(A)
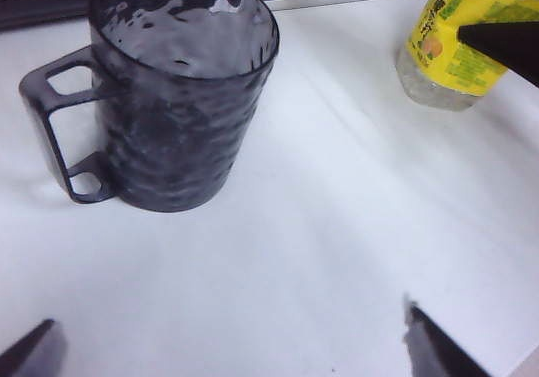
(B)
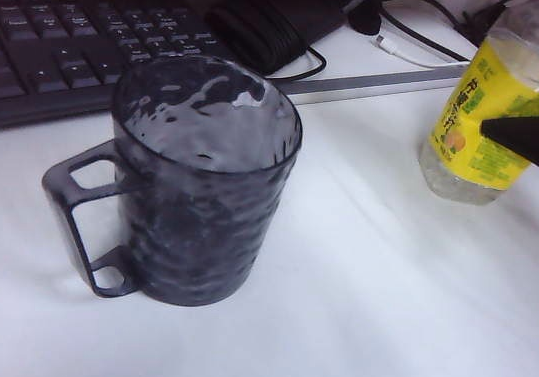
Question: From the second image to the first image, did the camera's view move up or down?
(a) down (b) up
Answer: a

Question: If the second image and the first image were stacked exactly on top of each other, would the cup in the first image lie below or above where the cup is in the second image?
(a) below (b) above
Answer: b

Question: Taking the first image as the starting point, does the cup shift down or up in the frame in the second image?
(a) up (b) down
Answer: b

